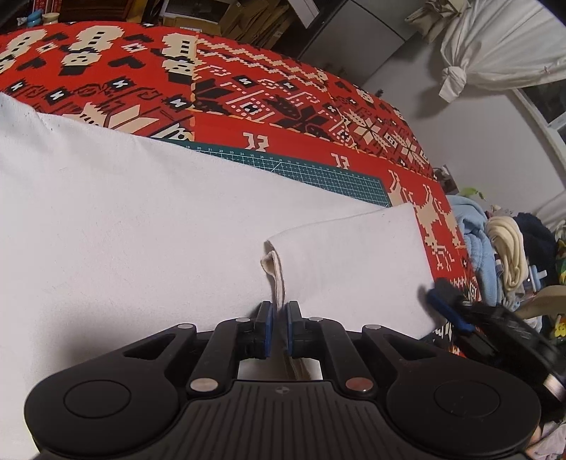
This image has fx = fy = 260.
Input: As seen in the photo, which lies farther from the camera: point (177, 84) or point (179, 331)?
Output: point (177, 84)
Input: Who's closer to the camera, point (278, 30) or point (429, 285)?
Output: point (429, 285)
Input: Looking at this photo, what's the depth of point (474, 138)? In cm, please. Leave out the unit.
Output: 98.7
Input: How far away from the viewer does point (219, 159) sit? In cm, please. Leave out the unit.
Output: 18.9
Input: How far away from the viewer does point (335, 334) sit? In cm, please. Leave out the unit.
Output: 9.1
